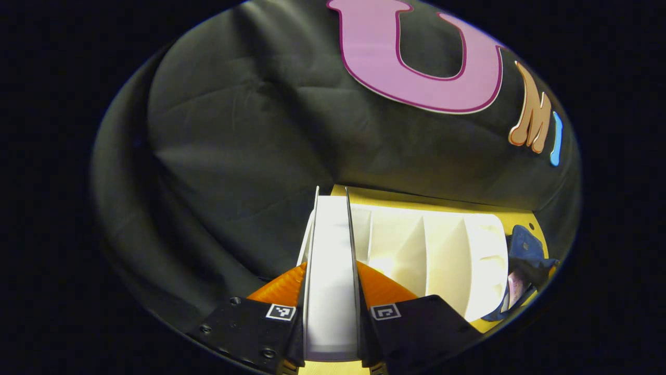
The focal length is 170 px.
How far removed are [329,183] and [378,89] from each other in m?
0.339

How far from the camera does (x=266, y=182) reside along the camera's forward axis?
40.2cm

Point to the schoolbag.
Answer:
[526, 260]

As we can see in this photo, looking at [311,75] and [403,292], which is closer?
[403,292]

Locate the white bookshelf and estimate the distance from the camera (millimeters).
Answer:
(437,250), 264 millimeters

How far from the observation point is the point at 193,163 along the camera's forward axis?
27.1cm

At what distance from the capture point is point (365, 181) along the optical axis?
1.521 ft

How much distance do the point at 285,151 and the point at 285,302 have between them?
14.57 inches

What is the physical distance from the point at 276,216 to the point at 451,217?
0.426 metres

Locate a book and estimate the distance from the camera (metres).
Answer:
(331, 260), 0.125 metres

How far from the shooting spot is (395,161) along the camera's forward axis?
1.219ft

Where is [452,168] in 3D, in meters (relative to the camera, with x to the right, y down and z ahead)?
(0.308, -0.066, 0.342)

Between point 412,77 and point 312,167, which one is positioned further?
point 312,167

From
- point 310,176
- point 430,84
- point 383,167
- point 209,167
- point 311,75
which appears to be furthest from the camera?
point 310,176

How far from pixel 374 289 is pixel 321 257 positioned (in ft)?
0.178

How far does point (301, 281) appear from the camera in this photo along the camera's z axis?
0.344ft

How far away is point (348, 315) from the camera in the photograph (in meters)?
0.077

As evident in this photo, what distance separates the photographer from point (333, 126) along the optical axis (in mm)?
330

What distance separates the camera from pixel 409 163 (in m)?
0.369

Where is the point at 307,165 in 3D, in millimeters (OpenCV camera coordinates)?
(-65, -76, 436)
